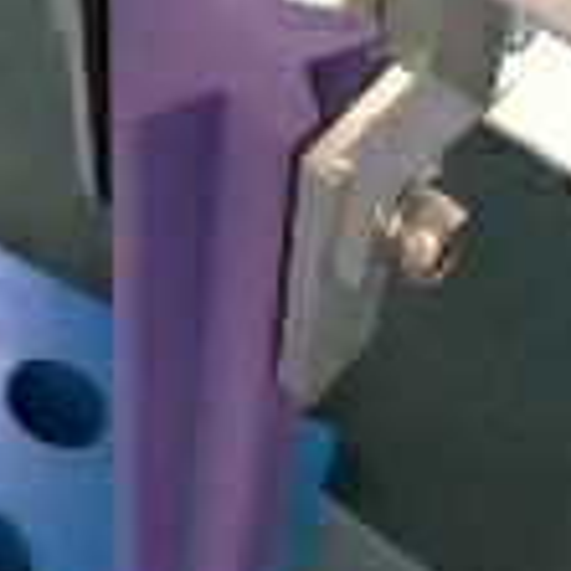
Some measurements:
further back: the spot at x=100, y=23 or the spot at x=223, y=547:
spot at x=223, y=547
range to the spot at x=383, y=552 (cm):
37.5
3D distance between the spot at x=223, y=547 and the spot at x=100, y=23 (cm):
8.7
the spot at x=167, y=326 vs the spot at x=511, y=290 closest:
spot at x=167, y=326
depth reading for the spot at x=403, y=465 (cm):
36.3
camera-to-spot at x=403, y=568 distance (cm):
37.3
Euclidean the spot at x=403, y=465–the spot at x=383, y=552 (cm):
3.6
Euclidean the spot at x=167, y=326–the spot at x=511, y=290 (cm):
20.4
